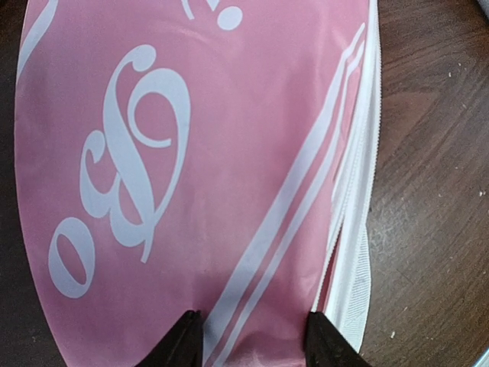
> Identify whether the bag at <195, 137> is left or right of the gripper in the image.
left
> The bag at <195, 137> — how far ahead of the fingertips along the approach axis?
4.2 centimeters
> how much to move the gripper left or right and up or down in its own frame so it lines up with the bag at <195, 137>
left by 2.5 centimeters / up by 6.4 centimeters
